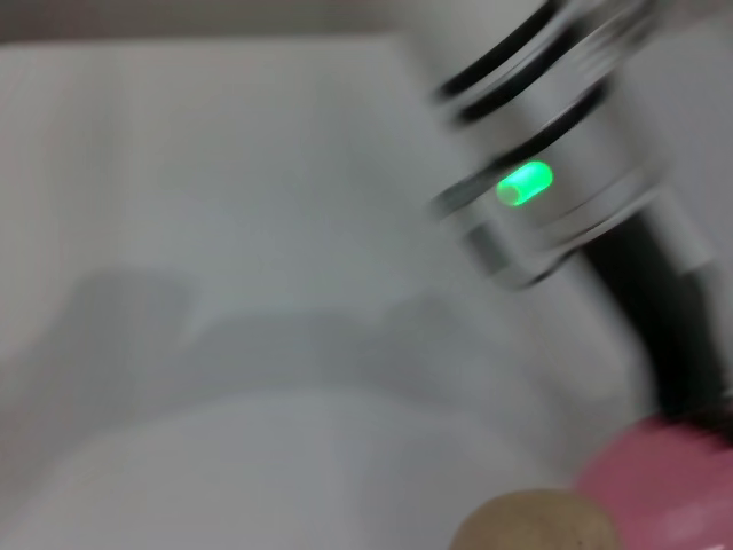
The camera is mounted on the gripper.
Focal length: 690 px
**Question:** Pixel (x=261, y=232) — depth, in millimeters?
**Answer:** ~539mm.

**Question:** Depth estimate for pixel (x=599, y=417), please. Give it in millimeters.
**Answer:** ~474mm.

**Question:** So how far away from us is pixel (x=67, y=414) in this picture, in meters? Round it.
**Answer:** ~0.42m.

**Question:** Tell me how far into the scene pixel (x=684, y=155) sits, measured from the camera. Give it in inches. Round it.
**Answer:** ~24in.

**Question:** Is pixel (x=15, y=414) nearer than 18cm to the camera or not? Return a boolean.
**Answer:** False

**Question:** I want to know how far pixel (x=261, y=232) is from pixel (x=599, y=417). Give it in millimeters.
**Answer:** ~281mm.

